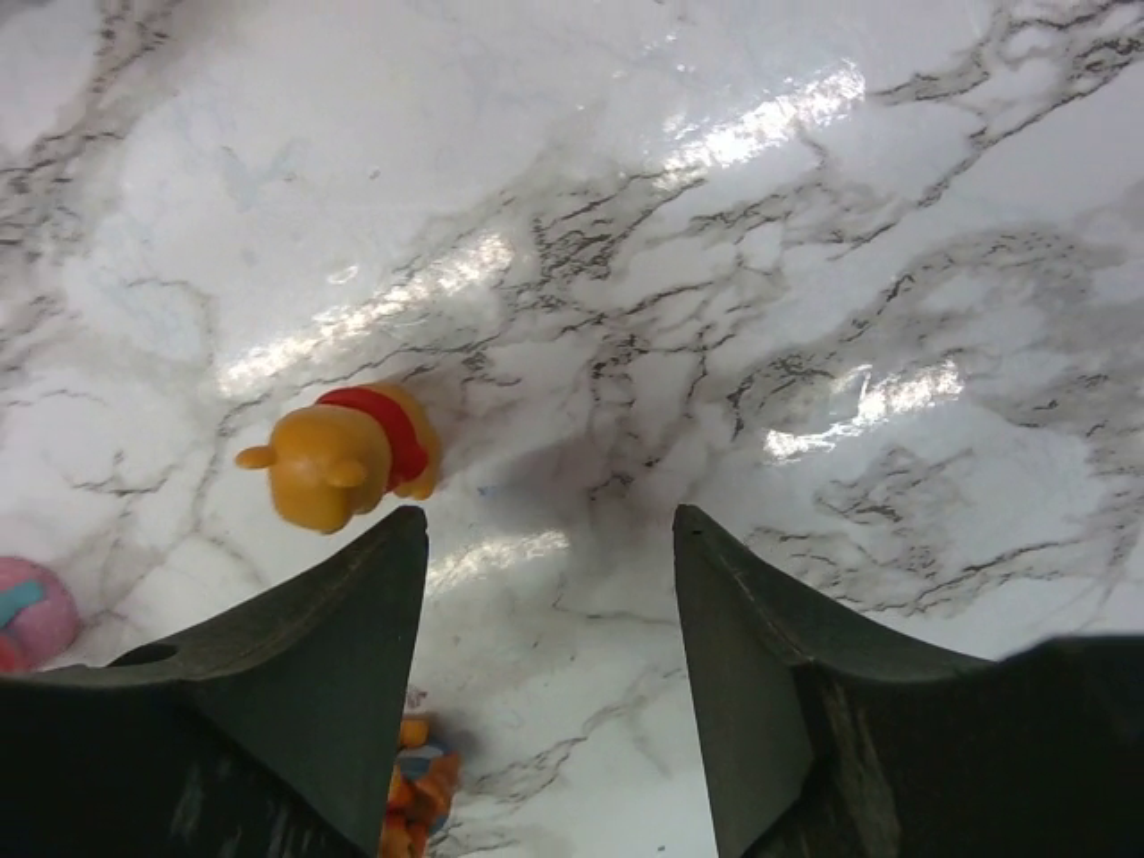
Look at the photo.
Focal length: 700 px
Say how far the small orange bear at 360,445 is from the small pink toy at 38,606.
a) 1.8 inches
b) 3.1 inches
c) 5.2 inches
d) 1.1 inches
c
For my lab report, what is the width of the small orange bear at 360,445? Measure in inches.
1.0 inches
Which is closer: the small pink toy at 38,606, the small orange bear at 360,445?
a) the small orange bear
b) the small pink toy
a
